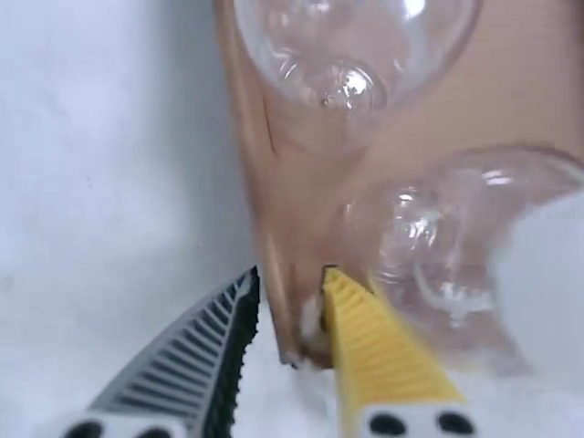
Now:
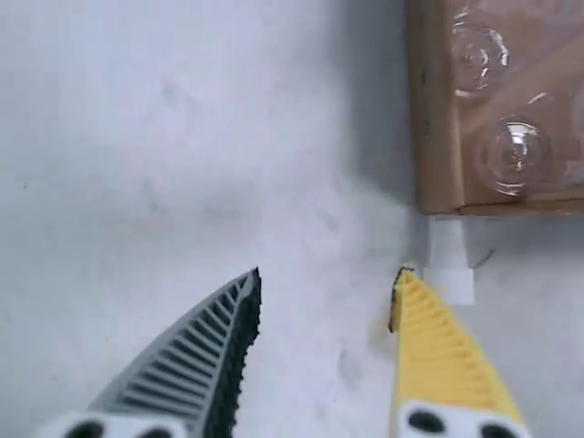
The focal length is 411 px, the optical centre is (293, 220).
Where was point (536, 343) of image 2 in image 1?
out of view
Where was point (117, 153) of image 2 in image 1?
out of view
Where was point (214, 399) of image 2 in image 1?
on the gripper
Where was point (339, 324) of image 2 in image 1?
out of view
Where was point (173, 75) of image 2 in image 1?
out of view
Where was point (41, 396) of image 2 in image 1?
out of view
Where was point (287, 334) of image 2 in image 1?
out of view
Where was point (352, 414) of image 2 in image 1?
out of view
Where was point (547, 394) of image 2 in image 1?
out of view
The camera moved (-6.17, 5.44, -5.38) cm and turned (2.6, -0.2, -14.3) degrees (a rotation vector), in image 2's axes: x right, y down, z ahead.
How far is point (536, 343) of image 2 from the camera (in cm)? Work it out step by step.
Same point in image 1: out of view, so can't triangulate
Depth by eye ≈ 20.4 cm
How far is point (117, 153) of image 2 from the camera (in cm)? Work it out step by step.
Same point in image 1: out of view, so can't triangulate
Depth by eye ≈ 21.6 cm
